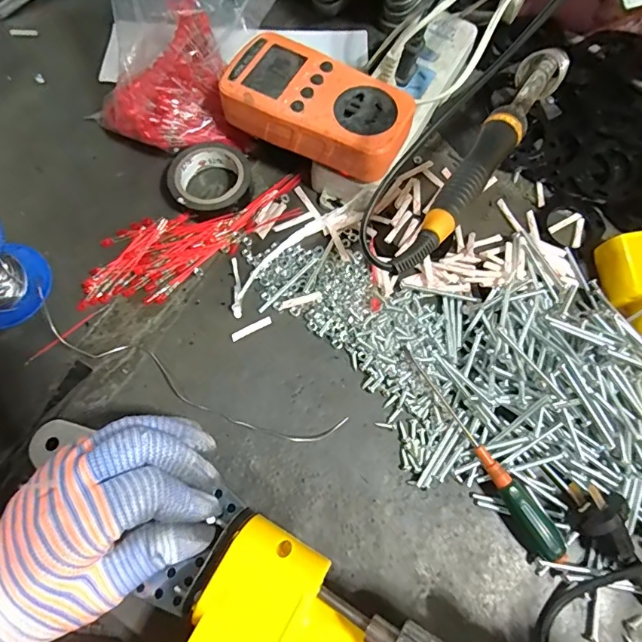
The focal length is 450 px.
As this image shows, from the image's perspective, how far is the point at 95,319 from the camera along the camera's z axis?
1.021 ft

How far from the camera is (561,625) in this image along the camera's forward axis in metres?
0.26

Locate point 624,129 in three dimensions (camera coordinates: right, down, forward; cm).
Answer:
(24.0, -15.1, 35.5)

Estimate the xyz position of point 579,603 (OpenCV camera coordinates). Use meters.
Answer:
(0.153, 0.167, 0.266)

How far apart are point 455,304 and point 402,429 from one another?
97 millimetres

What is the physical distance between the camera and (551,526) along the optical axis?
26.3 cm

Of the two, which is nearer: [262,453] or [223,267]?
[262,453]

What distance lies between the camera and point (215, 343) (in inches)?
12.07

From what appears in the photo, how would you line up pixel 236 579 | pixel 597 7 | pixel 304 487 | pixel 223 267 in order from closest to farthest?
pixel 236 579, pixel 304 487, pixel 223 267, pixel 597 7

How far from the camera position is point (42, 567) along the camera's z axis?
0.19 meters

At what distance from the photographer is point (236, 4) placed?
304mm

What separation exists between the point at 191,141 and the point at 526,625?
0.39 m

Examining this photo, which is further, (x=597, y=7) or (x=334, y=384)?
(x=597, y=7)

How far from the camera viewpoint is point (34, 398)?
0.954 feet

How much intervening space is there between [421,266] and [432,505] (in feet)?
0.54

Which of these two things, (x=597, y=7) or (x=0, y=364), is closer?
(x=0, y=364)

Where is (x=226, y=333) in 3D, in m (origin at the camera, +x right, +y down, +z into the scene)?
(-0.065, 0.009, 0.309)

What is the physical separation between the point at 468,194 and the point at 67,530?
0.830 ft

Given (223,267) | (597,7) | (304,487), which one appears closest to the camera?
(304,487)

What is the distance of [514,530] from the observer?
10.82 inches

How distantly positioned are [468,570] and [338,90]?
31.8 cm

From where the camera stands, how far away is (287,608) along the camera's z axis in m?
0.21

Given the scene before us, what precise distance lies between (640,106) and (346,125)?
0.846 ft
